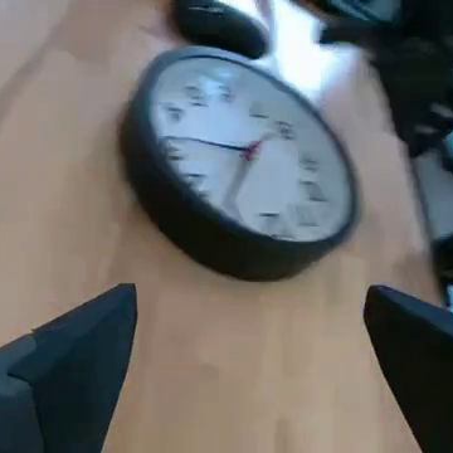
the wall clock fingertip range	19 cm
